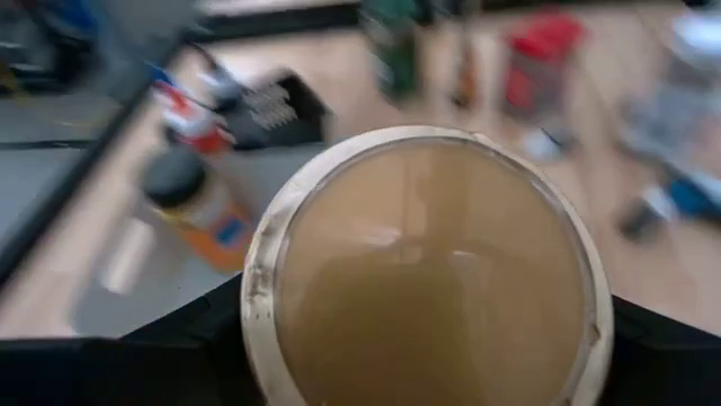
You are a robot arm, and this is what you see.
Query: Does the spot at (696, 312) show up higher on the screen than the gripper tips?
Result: No.
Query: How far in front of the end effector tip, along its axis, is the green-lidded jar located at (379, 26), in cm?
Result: Approx. 29.9 centimeters.
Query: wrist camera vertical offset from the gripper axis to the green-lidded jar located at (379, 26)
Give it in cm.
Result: Up by 10.0 centimeters.
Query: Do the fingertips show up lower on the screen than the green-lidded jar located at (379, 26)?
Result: Yes.
